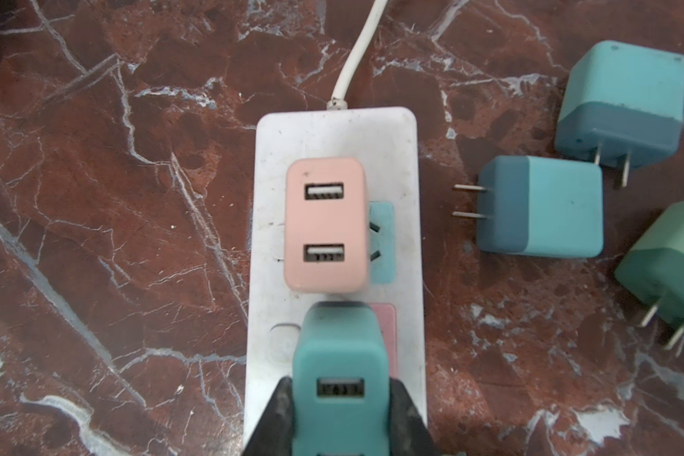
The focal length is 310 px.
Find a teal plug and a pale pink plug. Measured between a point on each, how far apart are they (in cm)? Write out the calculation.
Teal plug: at (336, 353), depth: about 8.2 cm
Pale pink plug: at (326, 225), depth: about 9.5 cm
Difference in the image plane: about 3.2 cm
Depth difference = 9.5 - 8.2 = 1.3 cm
Total distance = sqrt(difference in the image plane^2 + depth difference^2) = sqrt(3.2^2 + 1.3^2) = 3.5 cm
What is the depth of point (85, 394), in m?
0.174
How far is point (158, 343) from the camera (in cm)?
17.4
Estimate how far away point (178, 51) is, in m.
0.201
